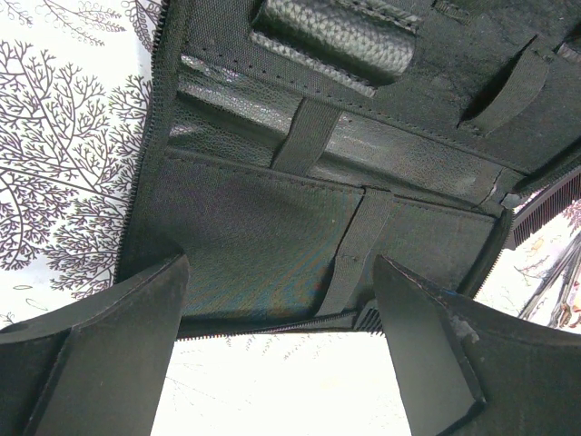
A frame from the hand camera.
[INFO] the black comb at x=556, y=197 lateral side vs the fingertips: Right
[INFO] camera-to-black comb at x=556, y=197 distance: 24.7 centimetres
